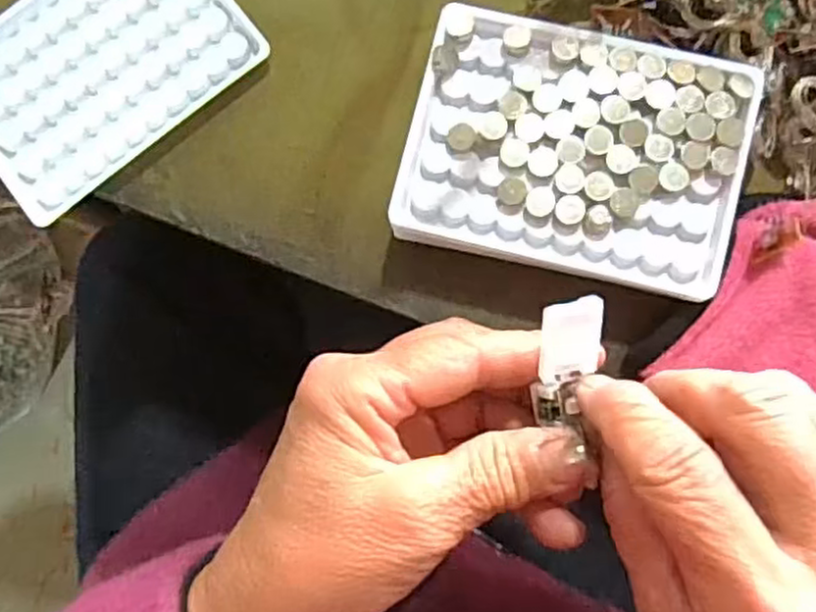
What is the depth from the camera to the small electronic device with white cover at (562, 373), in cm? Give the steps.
Edges: (601, 296), (578, 454)
Real span across the line of sight ≈ 5.1 cm
Span in the image = √((601 - 578)² + (454 - 296)²) = 160 px
Focal length ≈ 720 px
Depth = focal length · real span / span in the image = 720 · 5.1 / 160 = 22.9 cm
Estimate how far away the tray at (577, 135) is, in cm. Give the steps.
Edges: (411, 118), (740, 186)
Real span across the line of sight ≈ 13.5 cm
Span in the image = √((740 - 411)² + (186 - 118)²) = 336 px
Depth = focal length · real span / span in the image = 720 · 13.5 / 336 = 28.9 cm
